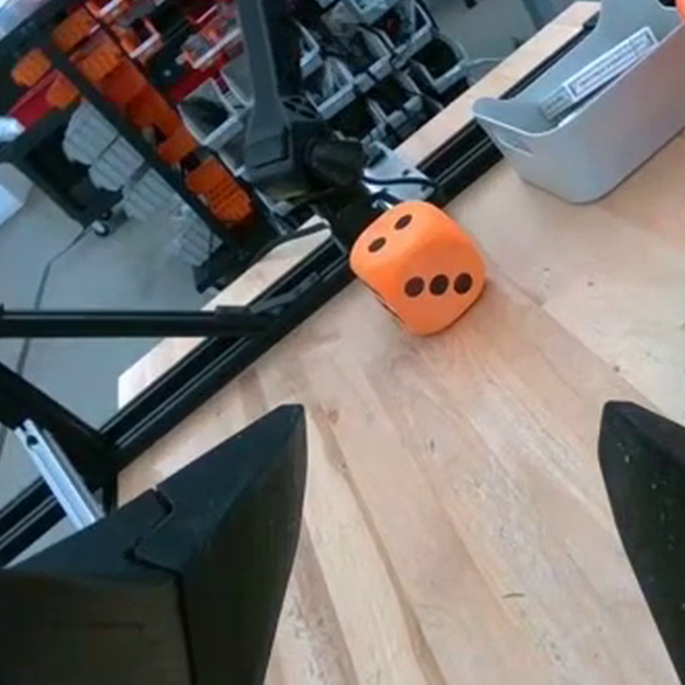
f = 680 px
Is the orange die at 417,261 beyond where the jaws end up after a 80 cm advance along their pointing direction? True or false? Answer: false
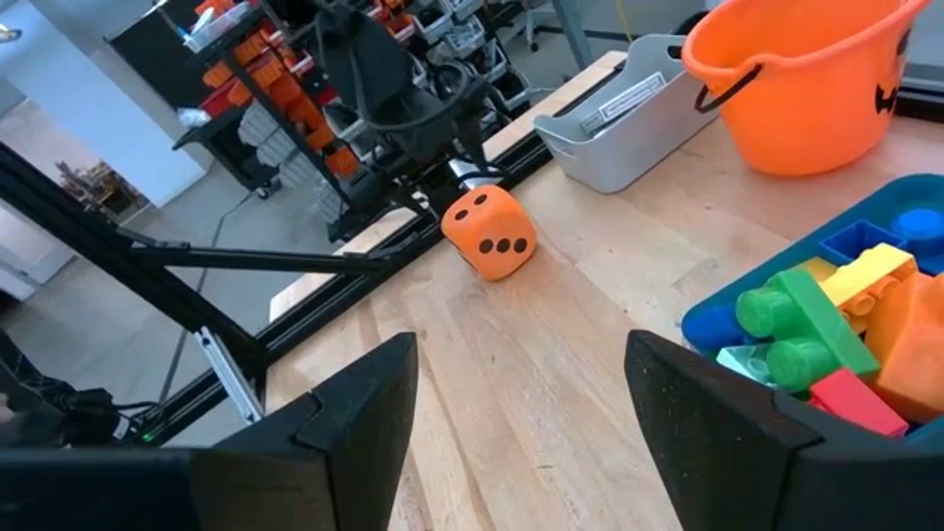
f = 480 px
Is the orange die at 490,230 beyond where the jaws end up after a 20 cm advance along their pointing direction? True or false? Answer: true
